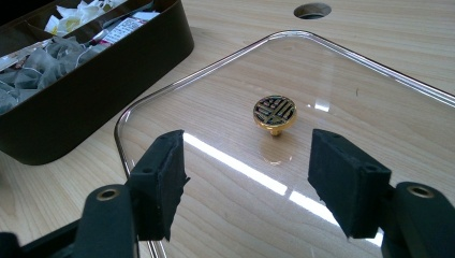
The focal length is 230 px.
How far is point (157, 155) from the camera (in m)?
0.078
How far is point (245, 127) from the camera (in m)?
0.211
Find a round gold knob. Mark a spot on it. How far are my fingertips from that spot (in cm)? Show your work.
Where the fingertips would meet: pixel (245, 142), depth ≈ 11.2 cm
Round gold knob: pixel (275, 109), depth ≈ 17.9 cm
Ahead = object depth − fingertip depth = 17.9 − 11.2 = 6.7 cm
Right of the fingertips ≈ 2.8 cm
Down from the fingertips ≈ -2.2 cm
Total distance = √(ahead² + right² + down²) = √(6.7² + 2.8² + (-2.2)²) = 7.6 cm
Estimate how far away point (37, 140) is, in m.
0.209
